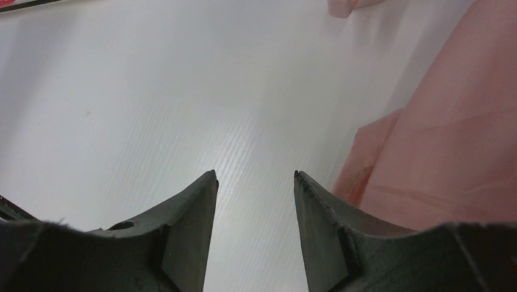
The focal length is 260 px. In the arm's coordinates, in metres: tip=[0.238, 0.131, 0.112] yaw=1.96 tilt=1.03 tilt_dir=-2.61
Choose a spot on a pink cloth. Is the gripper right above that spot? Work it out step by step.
Pink cloth: at (428, 176)
Spot straight below the gripper: (281, 177)
Offset right in the picture ~ 0.106 m
Offset up in the picture ~ 0.001 m
Picture right, in the arm's axes = (cos(yaw), sin(yaw)) = (cos(1.96), sin(1.96)) = (-0.379, 0.925)
Picture up, in the arm's axes = (-sin(yaw), cos(yaw)) = (-0.925, -0.379)
Move = offset right * picture right + offset up * picture up = 0.106 * (-0.379, 0.925) + 0.001 * (-0.925, -0.379) = (-0.041, 0.098) m
Target = tip + move = (0.238, 0.131) + (-0.041, 0.098) = (0.197, 0.229) m
Distance to move = sqrt((-0.041)**2 + 0.098**2) = 0.106 m
Lined up (within 0.02 m)? 0.106 >= 0.02, so no
